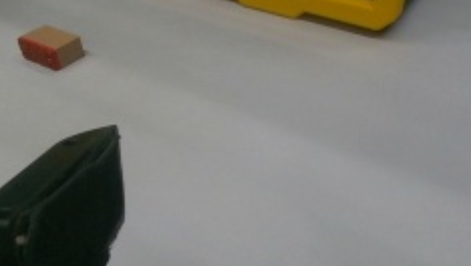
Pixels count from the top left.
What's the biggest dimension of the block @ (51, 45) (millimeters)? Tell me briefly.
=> Roughly 42 millimeters.
